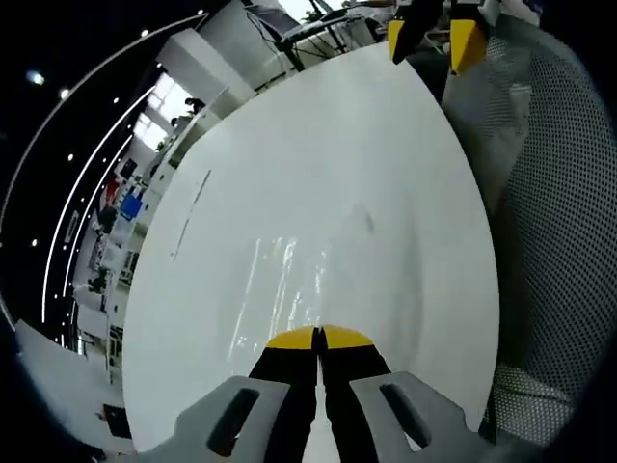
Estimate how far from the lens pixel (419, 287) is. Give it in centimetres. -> 14.8
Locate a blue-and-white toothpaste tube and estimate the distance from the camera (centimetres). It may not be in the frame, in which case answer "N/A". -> N/A
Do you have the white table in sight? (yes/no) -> Yes
